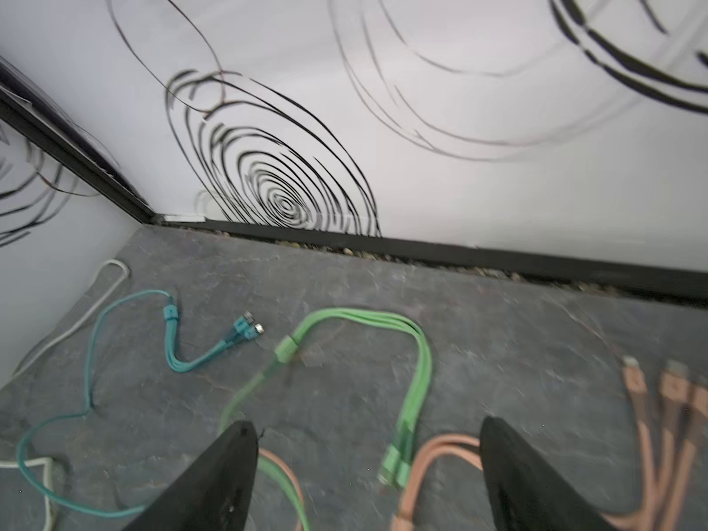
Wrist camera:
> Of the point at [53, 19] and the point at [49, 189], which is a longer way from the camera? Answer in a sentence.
Measured from the camera, the farther of the point at [53, 19] and the point at [49, 189] is the point at [49, 189].
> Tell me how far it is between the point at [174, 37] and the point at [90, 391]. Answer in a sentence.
distance from the point at [174, 37] to the point at [90, 391] is roughly 41.1cm
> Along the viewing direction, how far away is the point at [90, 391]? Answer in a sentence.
The point at [90, 391] appears at a camera distance of 40.4cm.
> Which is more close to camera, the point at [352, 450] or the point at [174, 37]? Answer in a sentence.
Between the point at [352, 450] and the point at [174, 37], the lens is nearest to the point at [352, 450].
